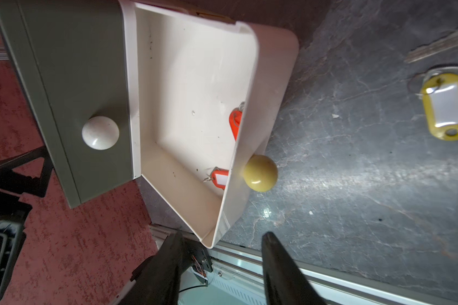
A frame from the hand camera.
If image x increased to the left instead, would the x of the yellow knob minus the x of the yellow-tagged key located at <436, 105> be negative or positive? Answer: positive
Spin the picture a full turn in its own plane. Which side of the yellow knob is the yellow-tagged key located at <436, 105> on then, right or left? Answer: right
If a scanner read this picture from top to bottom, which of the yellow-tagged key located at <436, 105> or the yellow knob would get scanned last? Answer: the yellow knob
